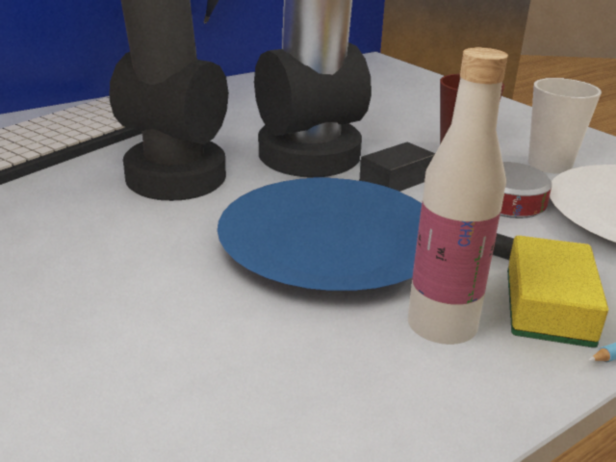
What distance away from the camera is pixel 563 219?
75.0cm

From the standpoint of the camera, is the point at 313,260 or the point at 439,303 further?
the point at 313,260

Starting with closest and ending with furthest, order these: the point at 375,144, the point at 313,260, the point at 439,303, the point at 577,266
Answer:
1. the point at 439,303
2. the point at 577,266
3. the point at 313,260
4. the point at 375,144

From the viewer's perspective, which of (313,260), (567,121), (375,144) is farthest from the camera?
(375,144)

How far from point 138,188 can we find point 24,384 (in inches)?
12.17

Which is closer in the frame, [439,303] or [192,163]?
[439,303]

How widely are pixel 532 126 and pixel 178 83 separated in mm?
447

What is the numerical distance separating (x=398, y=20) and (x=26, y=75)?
1.087m

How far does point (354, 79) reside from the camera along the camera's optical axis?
805 mm

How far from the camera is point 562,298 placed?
1.787 feet

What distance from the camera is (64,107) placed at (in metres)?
1.018

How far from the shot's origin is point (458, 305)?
0.534 meters

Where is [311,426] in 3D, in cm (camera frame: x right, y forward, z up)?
(0.2, 47.0, -13.6)

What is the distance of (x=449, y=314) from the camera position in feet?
1.767

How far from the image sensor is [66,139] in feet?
2.851

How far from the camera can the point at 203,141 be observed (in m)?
0.752

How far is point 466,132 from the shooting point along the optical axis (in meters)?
0.480

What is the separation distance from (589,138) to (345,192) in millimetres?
431

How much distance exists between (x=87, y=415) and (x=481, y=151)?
0.335m

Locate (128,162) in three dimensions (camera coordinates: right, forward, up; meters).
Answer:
(-0.204, 0.766, 0.078)

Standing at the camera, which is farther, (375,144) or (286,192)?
(375,144)

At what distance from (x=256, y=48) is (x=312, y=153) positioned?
1.492 ft

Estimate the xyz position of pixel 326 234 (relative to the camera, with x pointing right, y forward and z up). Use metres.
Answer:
(0.019, 0.698, -0.003)
